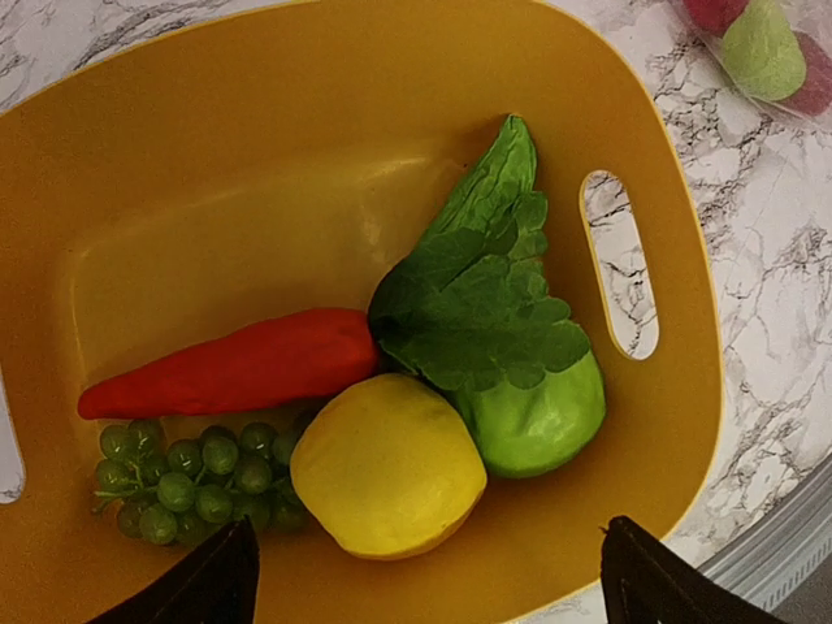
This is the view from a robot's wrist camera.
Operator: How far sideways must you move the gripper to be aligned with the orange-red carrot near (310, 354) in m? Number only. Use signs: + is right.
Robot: -0.049
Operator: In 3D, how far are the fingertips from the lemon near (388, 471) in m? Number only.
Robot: 0.057
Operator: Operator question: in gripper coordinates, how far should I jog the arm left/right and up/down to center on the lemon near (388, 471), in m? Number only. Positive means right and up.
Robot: -0.014, -0.023
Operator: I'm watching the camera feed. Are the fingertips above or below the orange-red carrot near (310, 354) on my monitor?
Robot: below
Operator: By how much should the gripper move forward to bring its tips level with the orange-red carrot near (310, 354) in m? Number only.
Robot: 0.095
